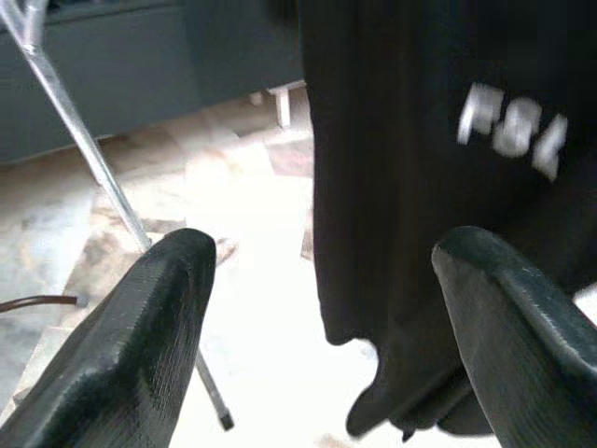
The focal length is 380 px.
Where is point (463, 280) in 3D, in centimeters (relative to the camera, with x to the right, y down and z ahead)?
(3.7, 1.3, 8.5)

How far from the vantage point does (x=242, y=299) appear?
0.993 meters

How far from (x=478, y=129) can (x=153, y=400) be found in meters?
0.194

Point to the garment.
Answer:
[438,187]

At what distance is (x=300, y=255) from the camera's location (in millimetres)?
1098

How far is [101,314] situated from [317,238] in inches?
11.11

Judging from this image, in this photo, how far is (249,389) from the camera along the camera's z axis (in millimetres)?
830

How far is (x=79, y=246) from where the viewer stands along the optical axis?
1.122 meters

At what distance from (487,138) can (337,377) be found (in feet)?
2.497

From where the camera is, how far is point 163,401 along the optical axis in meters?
0.066

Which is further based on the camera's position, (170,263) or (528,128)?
(528,128)

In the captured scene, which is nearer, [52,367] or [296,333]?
[52,367]

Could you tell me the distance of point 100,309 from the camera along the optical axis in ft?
0.209

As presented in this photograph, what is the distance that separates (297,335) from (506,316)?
2.917 ft

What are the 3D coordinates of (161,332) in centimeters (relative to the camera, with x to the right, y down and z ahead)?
(-2.3, 1.8, 6.3)

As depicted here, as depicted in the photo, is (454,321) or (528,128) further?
(528,128)

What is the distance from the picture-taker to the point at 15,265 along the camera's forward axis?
42.21 inches

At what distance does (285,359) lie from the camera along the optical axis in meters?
0.877
